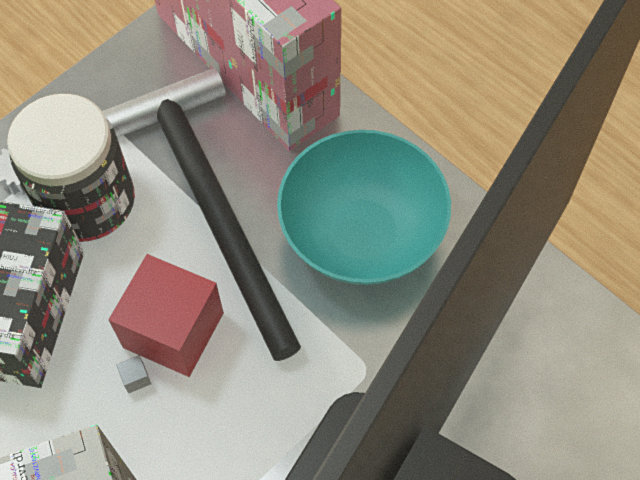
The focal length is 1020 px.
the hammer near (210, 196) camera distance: 87.1 cm
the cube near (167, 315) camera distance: 78.2 cm
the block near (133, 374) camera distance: 80.5 cm
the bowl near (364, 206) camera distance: 89.0 cm
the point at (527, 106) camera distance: 166.6 cm
